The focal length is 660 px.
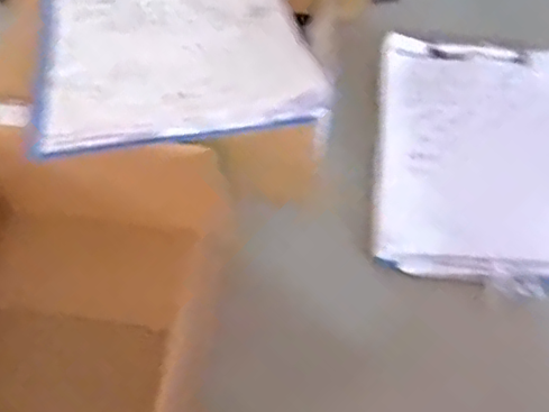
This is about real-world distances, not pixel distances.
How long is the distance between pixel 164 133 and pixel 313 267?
0.224m

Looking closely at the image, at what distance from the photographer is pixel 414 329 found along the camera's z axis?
2.073ft

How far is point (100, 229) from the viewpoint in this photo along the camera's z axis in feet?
2.118

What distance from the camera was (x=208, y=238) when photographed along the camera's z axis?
657 millimetres

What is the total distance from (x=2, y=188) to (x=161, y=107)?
19.7 centimetres

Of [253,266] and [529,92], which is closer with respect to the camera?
[253,266]

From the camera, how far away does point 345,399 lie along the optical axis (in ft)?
2.106

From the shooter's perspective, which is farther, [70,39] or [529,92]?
[529,92]

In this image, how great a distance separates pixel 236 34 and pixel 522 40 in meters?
0.562

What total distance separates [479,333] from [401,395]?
3.83 inches

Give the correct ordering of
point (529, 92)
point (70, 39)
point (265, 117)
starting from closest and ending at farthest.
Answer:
point (265, 117)
point (70, 39)
point (529, 92)

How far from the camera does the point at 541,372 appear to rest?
607 millimetres

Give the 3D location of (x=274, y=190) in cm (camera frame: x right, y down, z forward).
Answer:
(0.0, -1.5, 66.9)

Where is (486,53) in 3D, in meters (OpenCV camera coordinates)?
(0.251, -0.178, 0.790)

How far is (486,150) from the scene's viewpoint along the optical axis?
2.286 feet

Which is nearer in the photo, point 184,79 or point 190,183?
point 184,79

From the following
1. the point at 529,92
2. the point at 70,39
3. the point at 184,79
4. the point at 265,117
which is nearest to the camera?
the point at 265,117

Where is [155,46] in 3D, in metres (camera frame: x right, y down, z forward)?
(-0.103, -0.137, 0.589)

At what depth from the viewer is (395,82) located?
2.498 feet

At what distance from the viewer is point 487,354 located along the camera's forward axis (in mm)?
622

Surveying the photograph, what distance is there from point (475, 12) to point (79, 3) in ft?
1.875

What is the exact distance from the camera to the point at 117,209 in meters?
0.647

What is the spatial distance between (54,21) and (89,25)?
0.035 metres
